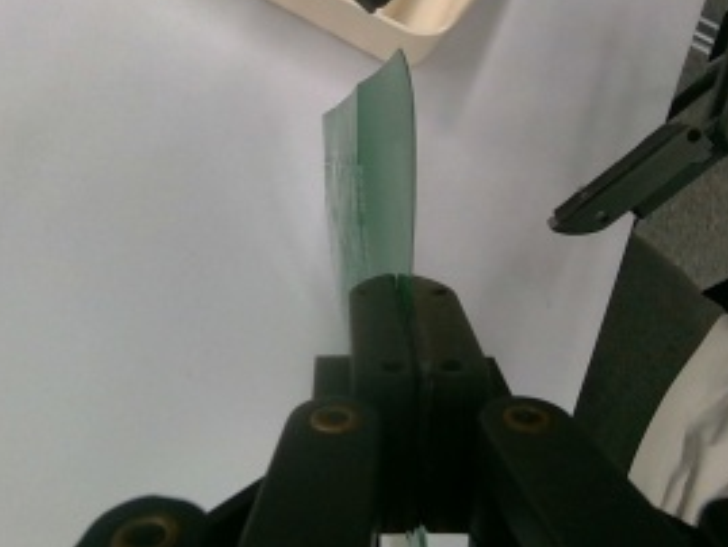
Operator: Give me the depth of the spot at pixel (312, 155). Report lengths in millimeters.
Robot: 351 mm.
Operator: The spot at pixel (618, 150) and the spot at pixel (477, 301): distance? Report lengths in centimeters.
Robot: 14.7 cm.
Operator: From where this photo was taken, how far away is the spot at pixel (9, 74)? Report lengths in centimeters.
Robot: 31.9 cm.
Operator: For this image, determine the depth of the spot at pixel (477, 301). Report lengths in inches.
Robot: 14.1 in.
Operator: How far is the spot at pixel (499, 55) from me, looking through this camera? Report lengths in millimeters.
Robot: 387 mm.
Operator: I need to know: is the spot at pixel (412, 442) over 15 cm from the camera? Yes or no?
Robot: No.
